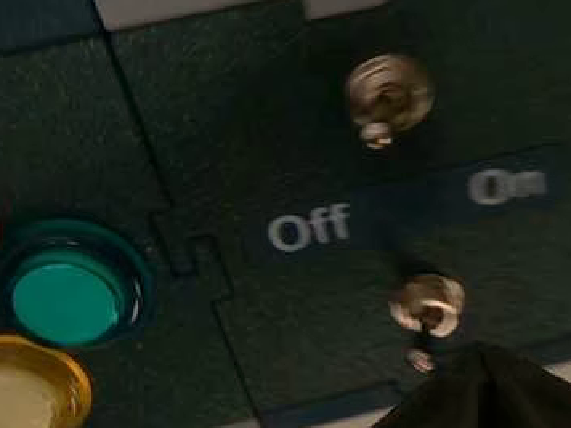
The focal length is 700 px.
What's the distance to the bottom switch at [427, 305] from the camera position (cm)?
That's 16.6 centimeters.
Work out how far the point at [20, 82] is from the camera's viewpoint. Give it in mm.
I'd estimate 147 millimeters.
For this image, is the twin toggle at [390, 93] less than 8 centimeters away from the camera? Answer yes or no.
No.
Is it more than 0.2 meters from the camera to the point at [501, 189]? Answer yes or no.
No.
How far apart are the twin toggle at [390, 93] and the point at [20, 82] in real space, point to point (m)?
0.071 meters or so.
